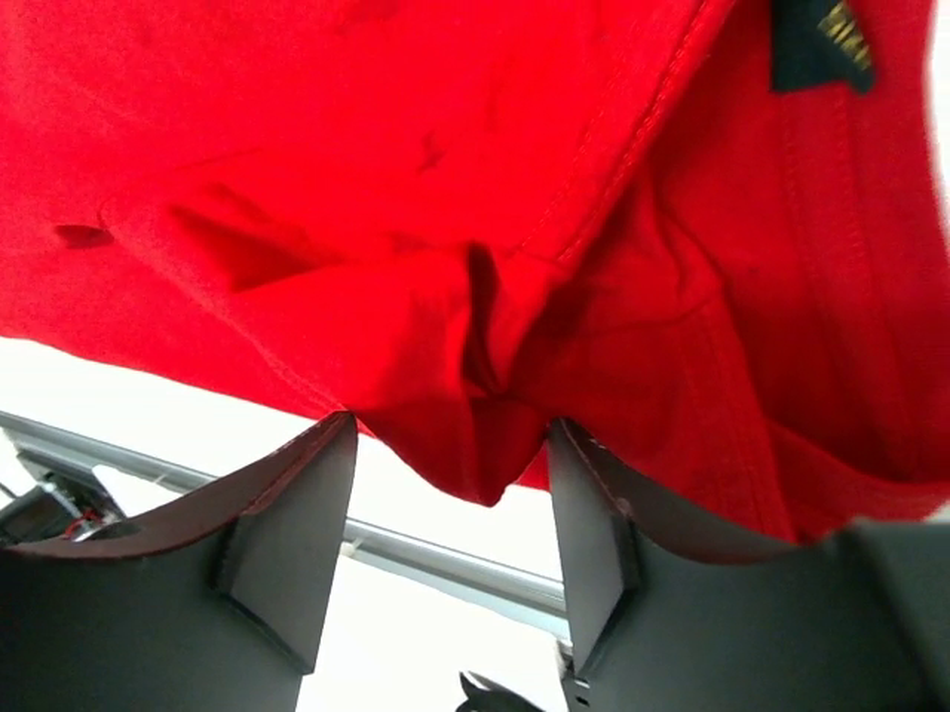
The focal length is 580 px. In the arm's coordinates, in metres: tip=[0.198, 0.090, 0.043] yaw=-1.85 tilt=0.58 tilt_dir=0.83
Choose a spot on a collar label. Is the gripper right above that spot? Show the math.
Collar label: pixel (820, 42)
Spot straight below the gripper: (450, 429)
Error right in the image ≈ 0.055 m
Error up in the image ≈ 0.090 m
Image right, in the arm's axes = (cos(yaw), sin(yaw)) = (cos(-1.85), sin(-1.85)) = (-0.276, -0.961)
Image up, in the arm's axes = (-sin(yaw), cos(yaw)) = (0.961, -0.276)
Move = error right × image right + error up × image up = 0.055 × (-0.276, -0.961) + 0.090 × (0.961, -0.276) = (0.071, -0.078) m
Goal = tip + move = (0.198, 0.090) + (0.071, -0.078) = (0.269, 0.012) m
Length of the move = √(0.071² + (-0.078)²) = 0.105 m
Lined up (within 0.02 m)? 0.105 ≥ 0.02, so no
